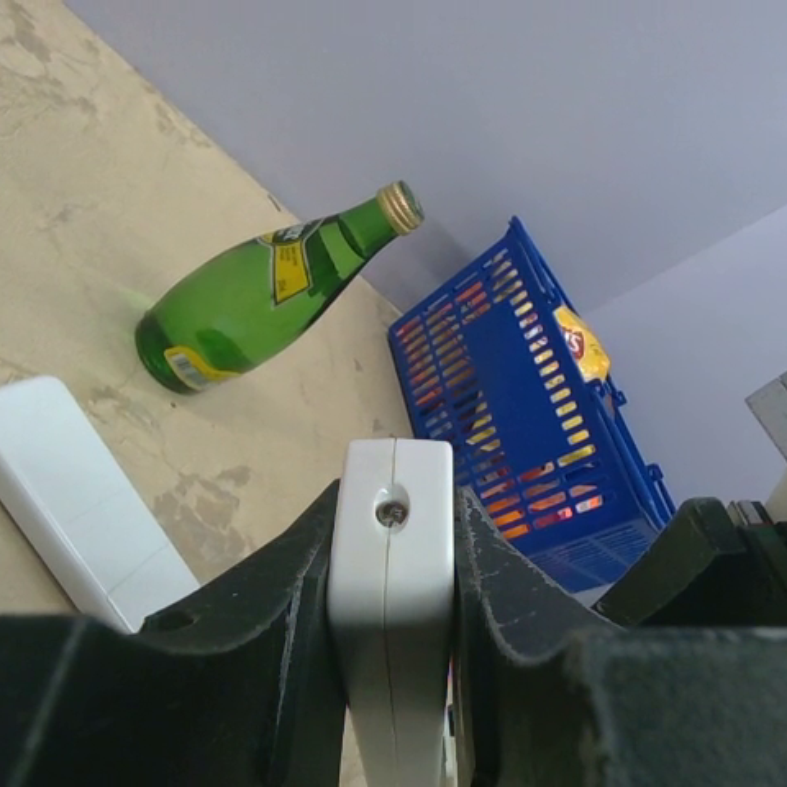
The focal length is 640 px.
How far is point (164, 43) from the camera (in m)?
0.534
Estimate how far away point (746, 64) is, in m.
0.703
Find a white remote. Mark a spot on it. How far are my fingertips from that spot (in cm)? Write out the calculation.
Where the fingertips would meet: at (402, 504), depth ~ 14.8 cm
White remote: at (25, 433), depth ~ 27.0 cm
Forward = object depth - fingertip depth = 27.0 - 14.8 = 12.2 cm
Right of the fingertips ~ -16.8 cm
Down from the fingertips ~ -0.9 cm
Total distance = sqrt(forward**2 + right**2 + down**2) = sqrt(12.2**2 + (-16.8)**2 + (-0.9)**2) = 20.8 cm
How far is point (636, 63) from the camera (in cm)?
66.3
